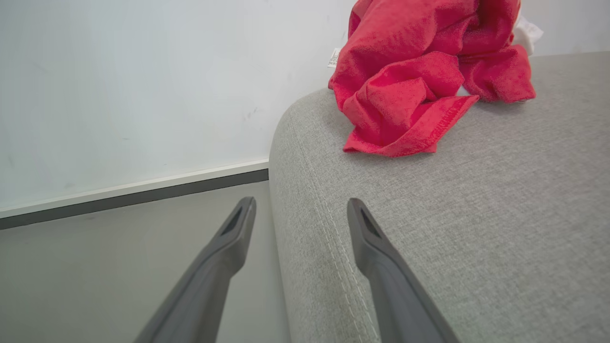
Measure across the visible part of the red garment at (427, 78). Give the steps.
Real size ≈ 14.8 cm
Edge pixels: (331, 78), (530, 78)
Apparent size = 530 − 331 = 199 px
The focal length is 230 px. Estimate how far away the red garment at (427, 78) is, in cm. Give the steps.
Depth = focal length × real size ÷ apparent size = 230 × 14.8 ÷ 199 = 17.1 cm
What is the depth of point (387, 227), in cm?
13.9
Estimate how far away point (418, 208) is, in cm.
13.9
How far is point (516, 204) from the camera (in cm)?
12.3
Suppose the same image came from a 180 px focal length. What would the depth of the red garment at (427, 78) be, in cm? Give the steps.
Depth = focal length × real size ÷ apparent size = 180 × 14.8 ÷ 199 = 13.4 cm
